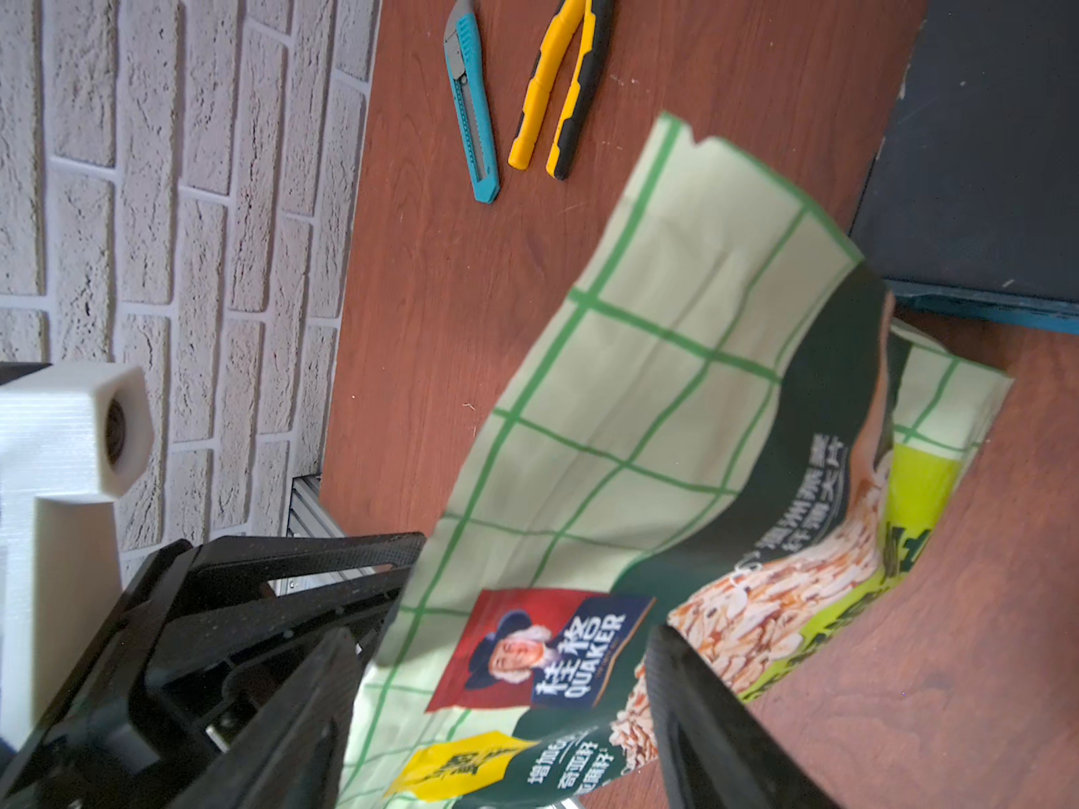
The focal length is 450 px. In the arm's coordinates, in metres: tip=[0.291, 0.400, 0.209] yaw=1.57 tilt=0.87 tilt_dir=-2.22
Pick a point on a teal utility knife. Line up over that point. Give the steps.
Teal utility knife: pixel (473, 120)
Spot straight below the gripper: (543, 636)
Offset right in the picture ≈ -0.208 m
Offset up in the picture ≈ 0.268 m
Picture right, in the arm's axes = (cos(yaw), sin(yaw)) = (cos(1.57), sin(1.57)) = (0.001, 1.000)
Picture up, in the arm's axes = (-sin(yaw), cos(yaw)) = (-1.000, 0.001)
Move = offset right × picture right + offset up × picture up = -0.208 × (0.001, 1.000) + 0.268 × (-1.000, 0.001) = (-0.268, -0.208) m
New position = tip + move = (0.291, 0.400) + (-0.268, -0.208) = (0.023, 0.192) m
Distance to move = √((-0.268)² + (-0.208)²) = 0.339 m
Already lined up (within 0.02 m)? 0.339 ≥ 0.02, so no
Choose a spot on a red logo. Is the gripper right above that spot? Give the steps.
Red logo: pixel (547, 653)
Spot straight below the gripper: (543, 636)
Offset right in the picture ≈ -0.004 m
Offset up in the picture ≈ -0.007 m
Picture right, in the arm's axes = (cos(yaw), sin(yaw)) = (cos(1.57), sin(1.57)) = (0.001, 1.000)
Picture up, in the arm's axes = (-sin(yaw), cos(yaw)) = (-1.000, 0.001)
Move = offset right × picture right + offset up × picture up = -0.004 × (0.001, 1.000) + (-0.007) × (-1.000, 0.001) = (0.007, -0.004) m
New position = tip + move = (0.291, 0.400) + (0.007, -0.004) = (0.298, 0.396) m
Distance to move = √(0.007² + (-0.004)²) = 0.008 m
Lined up (within 0.02 m)? 0.008 < 0.02, so yes
